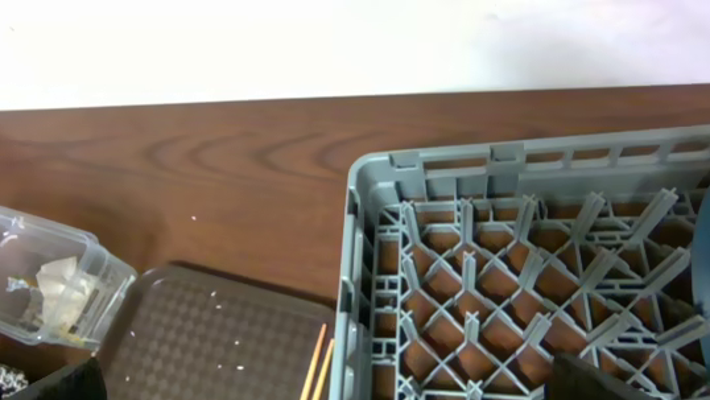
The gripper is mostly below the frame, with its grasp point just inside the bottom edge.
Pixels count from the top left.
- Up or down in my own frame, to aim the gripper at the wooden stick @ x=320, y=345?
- down
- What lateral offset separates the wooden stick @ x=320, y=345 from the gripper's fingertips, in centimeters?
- 1.1 cm left
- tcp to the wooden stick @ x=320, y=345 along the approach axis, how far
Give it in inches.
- 11.6 in
